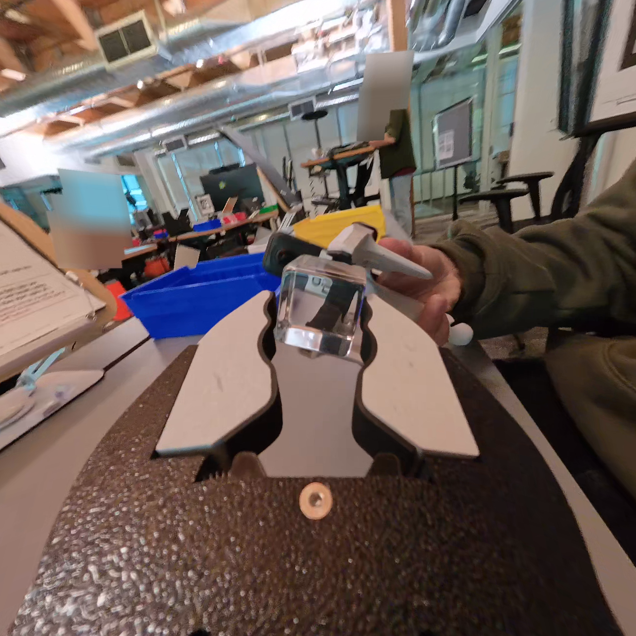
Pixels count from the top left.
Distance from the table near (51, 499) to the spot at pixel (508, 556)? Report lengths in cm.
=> roughly 36.6 cm
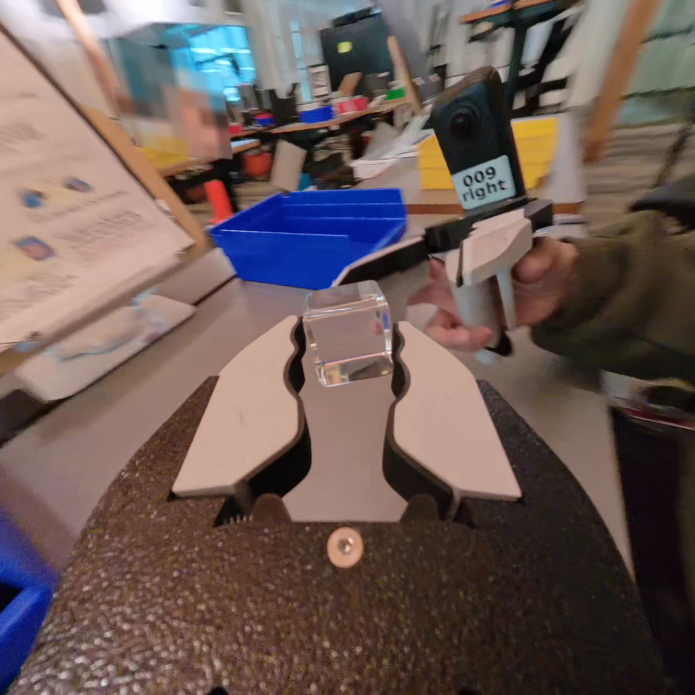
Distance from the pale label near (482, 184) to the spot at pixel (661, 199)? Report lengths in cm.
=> roughly 125.5 cm
